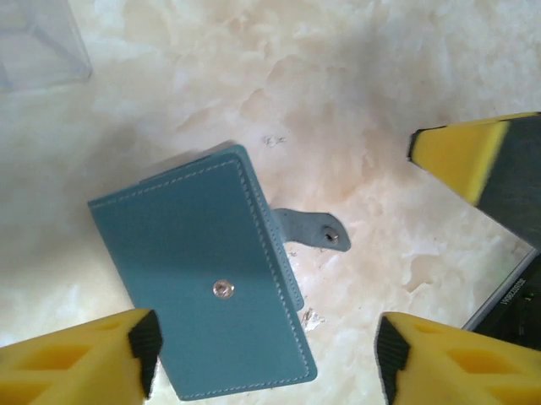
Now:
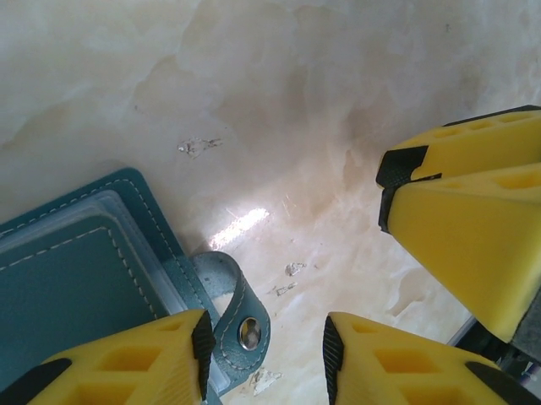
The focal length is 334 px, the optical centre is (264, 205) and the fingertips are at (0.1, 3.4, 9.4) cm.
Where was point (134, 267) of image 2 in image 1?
[250, 191]
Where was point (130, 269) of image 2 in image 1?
[247, 191]
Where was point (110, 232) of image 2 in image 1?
[239, 164]
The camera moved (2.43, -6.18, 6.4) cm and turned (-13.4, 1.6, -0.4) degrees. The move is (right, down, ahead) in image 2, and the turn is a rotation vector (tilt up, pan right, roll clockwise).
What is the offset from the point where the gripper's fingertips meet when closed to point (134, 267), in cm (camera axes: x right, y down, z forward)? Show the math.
Same point in image 1: (250, 191)
Lens distortion: small
Without the rotation = (250, 191) rotated by (13.4, -1.6, 0.4) degrees = (240, 110)
Parallax in y = 110 − 267 = -157 px
Pixels from centre = 110 − 205 = -95 px
Depth = (focal length × move down − pixels from centre × move ahead) ÷ parallax = (334 × (-6.18) − (-95) × 6.4) ÷ (-157) = (-2064.12 − (-608)) ÷ (-157) = -1456.12 ÷ (-157) = 9.3 cm
Right of the camera = (x − centre x) × depth ÷ focal length = (134 − 264) × 9.3 ÷ 334 = -3.6 cm
Down from the camera = (y − centre y) × depth ÷ focal length = (267 − 205) × 9.3 ÷ 334 = 1.7 cm
Offset = (right, down, depth) − fingertips = (-3.6, 1.7, 9.3) − (0.1, 3.4, 9.4) = (-3.7, -1.7, -0.1) cm
Between the fingers? maybe
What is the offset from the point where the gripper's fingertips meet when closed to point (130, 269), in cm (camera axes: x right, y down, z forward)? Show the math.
Same point in image 1: (247, 191)
Lens distortion: small
Without the rotation = (247, 191) rotated by (13.4, -1.6, 0.4) degrees = (237, 110)
Parallax in y = 110 − 269 = -159 px
Pixels from centre = 110 − 205 = -95 px
Depth = (focal length × move down − pixels from centre × move ahead) ÷ parallax = (334 × (-6.18) − (-95) × 6.4) ÷ (-159) = (-2064.12 − (-608)) ÷ (-159) = -1456.12 ÷ (-159) = 9.2 cm
Right of the camera = (x − centre x) × depth ÷ focal length = (130 − 264) × 9.2 ÷ 334 = -3.7 cm
Down from the camera = (y − centre y) × depth ÷ focal length = (269 − 205) × 9.2 ÷ 334 = 1.8 cm
Offset = (right, down, depth) − fingertips = (-3.7, 1.8, 9.2) − (0.1, 3.4, 9.4) = (-3.8, -1.6, -0.2) cm
Between the fingers? maybe
